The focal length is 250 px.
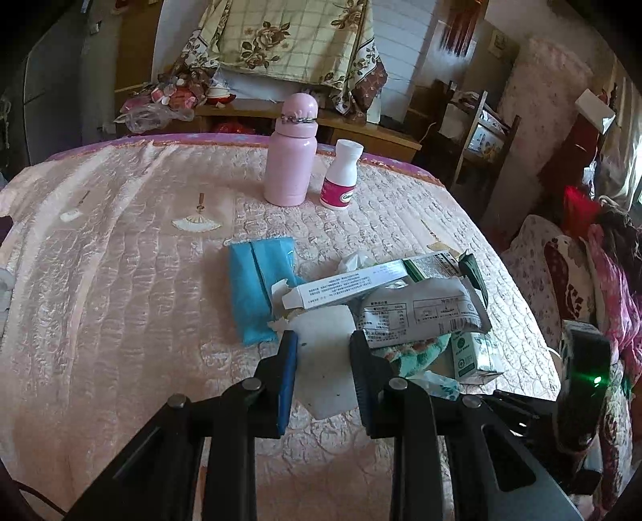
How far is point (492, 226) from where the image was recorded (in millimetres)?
1314

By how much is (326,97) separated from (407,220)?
1.33m

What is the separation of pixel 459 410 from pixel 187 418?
0.277 feet

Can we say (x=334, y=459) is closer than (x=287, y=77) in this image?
Yes

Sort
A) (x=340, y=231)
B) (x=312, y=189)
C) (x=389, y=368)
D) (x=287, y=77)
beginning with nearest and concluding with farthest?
(x=389, y=368) < (x=340, y=231) < (x=312, y=189) < (x=287, y=77)

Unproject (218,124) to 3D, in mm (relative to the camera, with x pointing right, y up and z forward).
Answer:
(-578, 859, 1123)

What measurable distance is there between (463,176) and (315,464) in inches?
63.72

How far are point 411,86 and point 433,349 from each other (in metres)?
1.78

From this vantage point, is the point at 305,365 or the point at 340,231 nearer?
the point at 305,365

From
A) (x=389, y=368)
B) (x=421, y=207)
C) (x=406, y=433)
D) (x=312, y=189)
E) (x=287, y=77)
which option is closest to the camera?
(x=406, y=433)

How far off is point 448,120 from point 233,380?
1.75m

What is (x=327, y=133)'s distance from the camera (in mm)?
1229

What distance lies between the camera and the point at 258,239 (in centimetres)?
30.2

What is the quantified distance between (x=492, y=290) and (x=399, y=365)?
28.5 cm

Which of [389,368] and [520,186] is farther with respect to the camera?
[520,186]

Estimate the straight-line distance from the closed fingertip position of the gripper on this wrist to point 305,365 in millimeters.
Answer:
21

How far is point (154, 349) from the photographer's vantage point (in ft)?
0.58

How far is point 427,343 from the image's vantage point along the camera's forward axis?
0.18 m

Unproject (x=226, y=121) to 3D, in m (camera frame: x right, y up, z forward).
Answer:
(-0.537, 0.876, 1.125)

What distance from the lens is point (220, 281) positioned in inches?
9.63

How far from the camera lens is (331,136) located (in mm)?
1222

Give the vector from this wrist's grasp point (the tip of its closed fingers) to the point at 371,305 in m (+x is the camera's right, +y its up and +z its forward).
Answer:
(0.042, 0.010, 0.068)

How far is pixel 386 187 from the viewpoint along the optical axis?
0.51 meters

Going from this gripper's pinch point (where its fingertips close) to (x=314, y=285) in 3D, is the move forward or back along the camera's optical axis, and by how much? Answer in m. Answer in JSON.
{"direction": "forward", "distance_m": 0.053}

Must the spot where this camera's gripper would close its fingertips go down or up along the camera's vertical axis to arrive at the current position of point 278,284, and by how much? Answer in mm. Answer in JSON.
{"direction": "up", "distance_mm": 27}

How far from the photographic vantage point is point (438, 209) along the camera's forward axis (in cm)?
49.7

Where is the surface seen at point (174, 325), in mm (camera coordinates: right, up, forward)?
(-137, -47, 198)
